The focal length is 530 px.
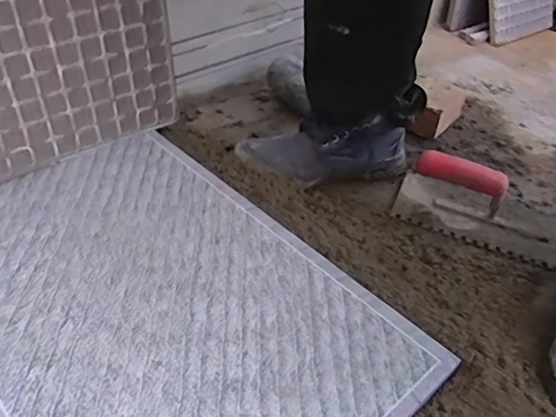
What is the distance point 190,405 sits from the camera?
1.321ft

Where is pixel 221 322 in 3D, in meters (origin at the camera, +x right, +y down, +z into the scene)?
(-0.048, 0.098, 0.461)

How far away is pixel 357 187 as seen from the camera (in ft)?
2.429

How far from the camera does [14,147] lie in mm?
590

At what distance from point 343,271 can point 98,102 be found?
13.43 inches

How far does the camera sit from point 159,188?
602mm

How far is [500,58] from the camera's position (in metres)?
1.138

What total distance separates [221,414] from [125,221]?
0.240m

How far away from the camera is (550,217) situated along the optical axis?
71.4cm

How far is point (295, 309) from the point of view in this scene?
47.0cm

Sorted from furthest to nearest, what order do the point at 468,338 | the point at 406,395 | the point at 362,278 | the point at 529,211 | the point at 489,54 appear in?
the point at 489,54 > the point at 529,211 > the point at 362,278 > the point at 468,338 > the point at 406,395

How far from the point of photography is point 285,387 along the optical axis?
16.29 inches

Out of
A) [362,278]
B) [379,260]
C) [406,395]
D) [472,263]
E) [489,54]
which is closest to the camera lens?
[406,395]

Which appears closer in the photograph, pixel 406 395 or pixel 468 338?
pixel 406 395

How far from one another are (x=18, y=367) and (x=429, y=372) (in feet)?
1.065

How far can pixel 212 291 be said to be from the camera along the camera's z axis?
1.594 ft

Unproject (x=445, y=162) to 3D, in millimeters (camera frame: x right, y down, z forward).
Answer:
(216, -59, 677)

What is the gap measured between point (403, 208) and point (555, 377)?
0.291m

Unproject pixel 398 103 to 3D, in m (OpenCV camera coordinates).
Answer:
(0.150, -0.132, 0.659)

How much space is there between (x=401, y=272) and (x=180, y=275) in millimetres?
230

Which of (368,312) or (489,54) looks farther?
(489,54)

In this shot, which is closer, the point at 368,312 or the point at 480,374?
the point at 480,374

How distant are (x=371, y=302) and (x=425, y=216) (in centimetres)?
26.7
